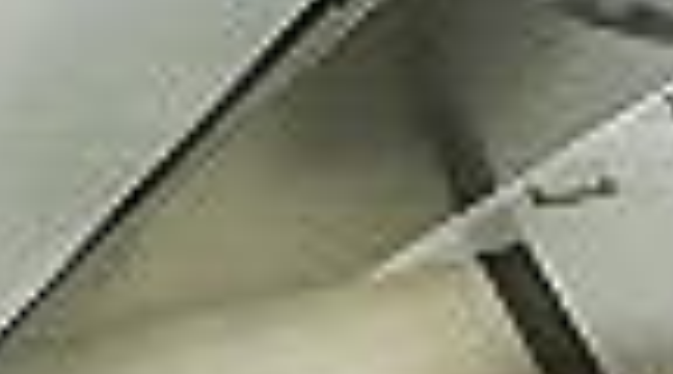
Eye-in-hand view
Query: Given the spot at pixel 528,322 and the spot at pixel 406,238, return the one farther from the camera.
Result: The spot at pixel 528,322.
Query: Given the spot at pixel 247,4 and the spot at pixel 509,229, return the one farther from the camera.
Result: The spot at pixel 509,229.
Query: Given the spot at pixel 528,294 and the spot at pixel 4,322, return the one farther from the camera.
Result: The spot at pixel 528,294.
Query: Quick sanity check: the spot at pixel 668,163 more than 90 centimetres out from the camera?
Result: Yes.
